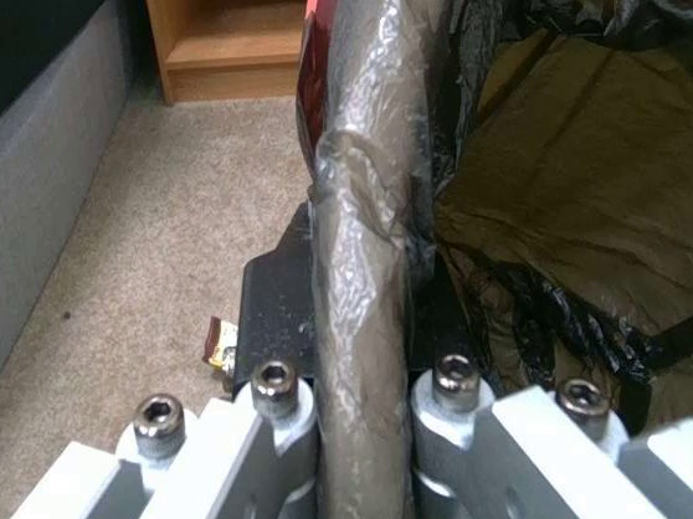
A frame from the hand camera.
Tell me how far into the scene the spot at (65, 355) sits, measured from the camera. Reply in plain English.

The spot at (65, 355) sits about 70.8cm away.

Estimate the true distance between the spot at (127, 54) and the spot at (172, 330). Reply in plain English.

44.4cm or so.

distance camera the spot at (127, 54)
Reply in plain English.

Looks like 98.2cm.

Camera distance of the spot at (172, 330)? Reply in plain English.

Roughly 72.8cm.

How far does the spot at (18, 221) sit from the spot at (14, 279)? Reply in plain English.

Straight line: 5.3cm.

